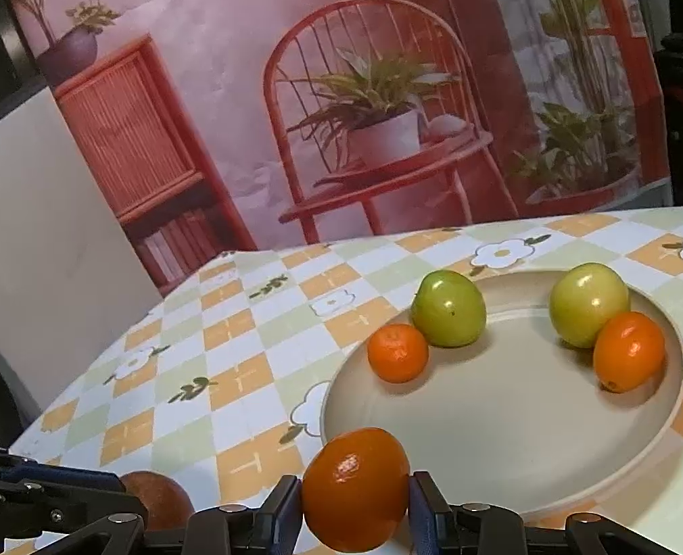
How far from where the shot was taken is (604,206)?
1.090m

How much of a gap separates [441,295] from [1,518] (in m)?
0.252

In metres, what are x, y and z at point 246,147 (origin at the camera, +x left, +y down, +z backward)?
(0.173, -0.244, -0.903)

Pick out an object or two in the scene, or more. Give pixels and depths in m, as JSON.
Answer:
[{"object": "beige plate", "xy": [512, 436], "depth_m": 0.230}]

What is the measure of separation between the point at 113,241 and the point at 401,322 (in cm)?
104.4

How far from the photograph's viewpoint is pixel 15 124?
3.398 ft

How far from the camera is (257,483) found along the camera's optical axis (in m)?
0.275

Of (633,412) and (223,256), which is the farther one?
(223,256)

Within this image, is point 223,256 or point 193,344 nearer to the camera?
point 193,344

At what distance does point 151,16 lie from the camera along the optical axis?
782 millimetres

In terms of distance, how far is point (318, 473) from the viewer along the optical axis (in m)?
0.135

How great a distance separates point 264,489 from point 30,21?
938 mm

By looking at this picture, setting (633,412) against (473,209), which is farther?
(473,209)

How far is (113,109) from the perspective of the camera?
82.1 cm

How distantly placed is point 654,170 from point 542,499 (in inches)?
47.22

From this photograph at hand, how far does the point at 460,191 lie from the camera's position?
1.017 m

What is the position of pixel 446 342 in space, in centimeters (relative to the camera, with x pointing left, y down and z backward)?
(-6.4, 3.9, -30.2)

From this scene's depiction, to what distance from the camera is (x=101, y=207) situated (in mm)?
1141
